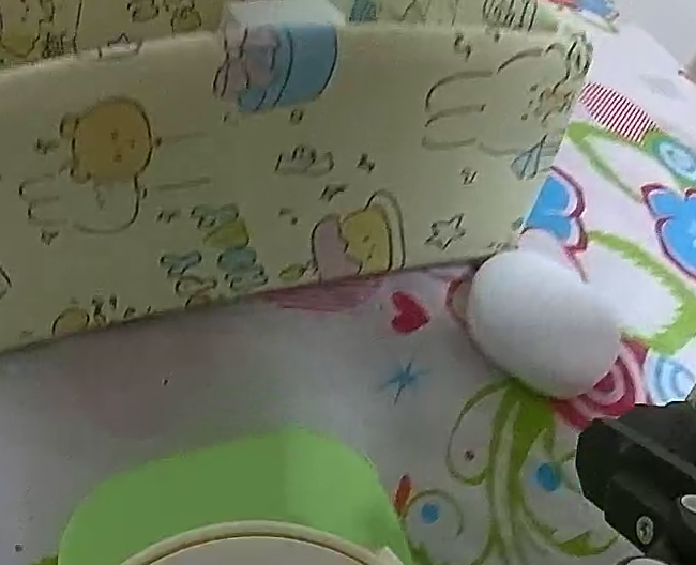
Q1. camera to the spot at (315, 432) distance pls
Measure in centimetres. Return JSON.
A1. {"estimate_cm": 18.8}

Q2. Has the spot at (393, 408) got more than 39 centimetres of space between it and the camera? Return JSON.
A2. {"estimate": false}

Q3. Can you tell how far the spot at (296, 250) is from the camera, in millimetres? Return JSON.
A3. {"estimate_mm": 200}

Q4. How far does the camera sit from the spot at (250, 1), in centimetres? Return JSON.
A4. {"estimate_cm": 27.9}

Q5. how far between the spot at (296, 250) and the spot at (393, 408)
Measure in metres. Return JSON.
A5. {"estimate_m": 0.056}

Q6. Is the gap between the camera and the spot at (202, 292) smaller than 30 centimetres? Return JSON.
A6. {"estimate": true}

